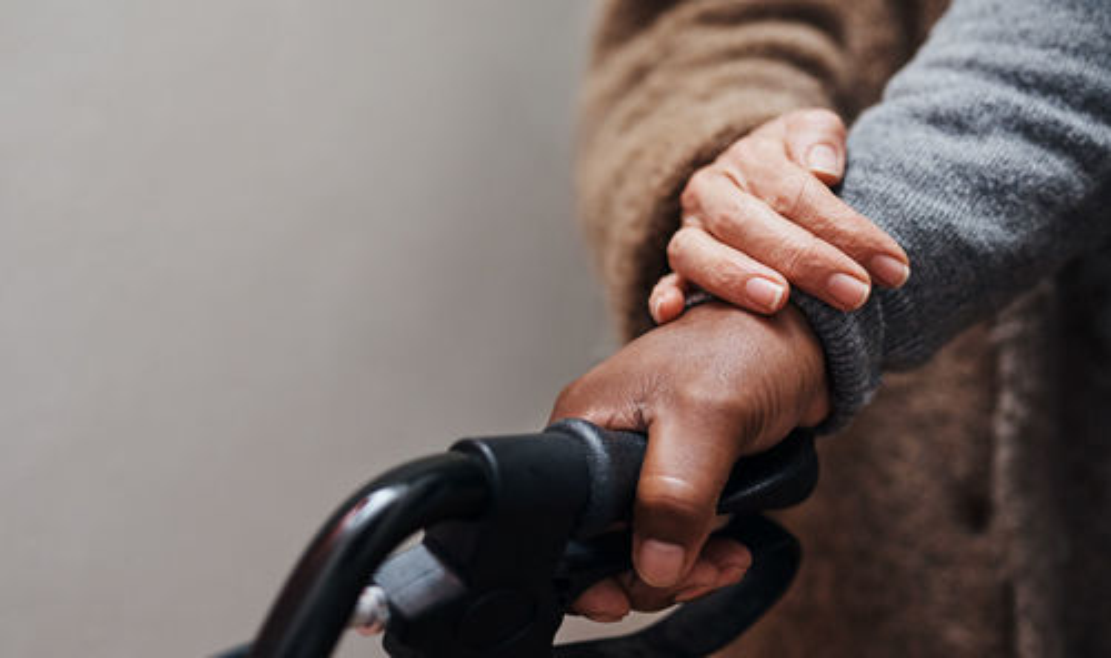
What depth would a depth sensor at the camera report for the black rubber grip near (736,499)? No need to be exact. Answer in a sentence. Relative to the camera, the black rubber grip near (736,499) sits at a depth of 518 millimetres.
